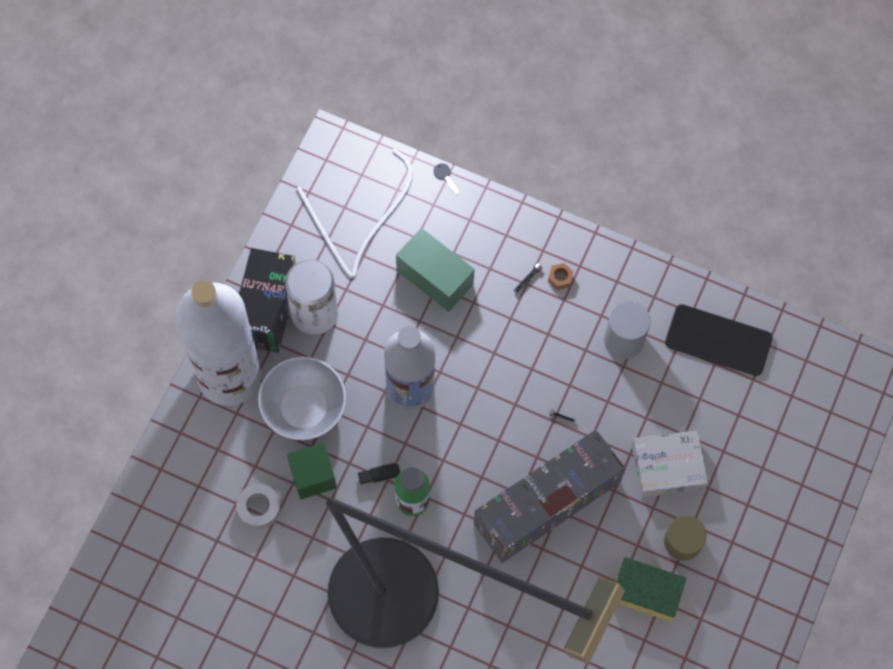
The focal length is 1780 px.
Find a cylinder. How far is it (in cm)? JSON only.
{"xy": [627, 330], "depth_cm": 241.2}
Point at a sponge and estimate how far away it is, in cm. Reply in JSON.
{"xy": [650, 588], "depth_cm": 233.3}
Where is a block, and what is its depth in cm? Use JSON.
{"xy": [434, 269], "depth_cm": 246.4}
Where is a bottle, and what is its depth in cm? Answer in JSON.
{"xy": [219, 343], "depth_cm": 223.1}
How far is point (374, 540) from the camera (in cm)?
236.7
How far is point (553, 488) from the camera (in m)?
2.342
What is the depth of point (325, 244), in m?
2.538
